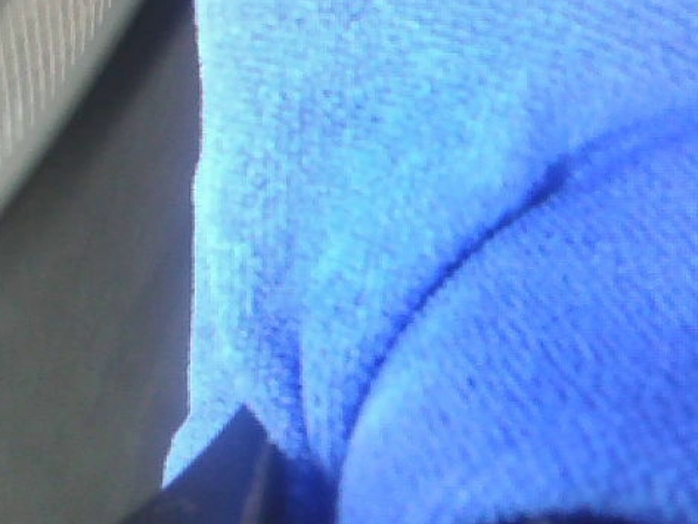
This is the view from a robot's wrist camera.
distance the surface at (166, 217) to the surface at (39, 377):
12cm
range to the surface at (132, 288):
45cm
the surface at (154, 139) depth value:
46cm
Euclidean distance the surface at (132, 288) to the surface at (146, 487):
11cm
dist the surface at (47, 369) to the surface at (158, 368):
7cm
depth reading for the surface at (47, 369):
46cm
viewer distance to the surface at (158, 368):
44cm
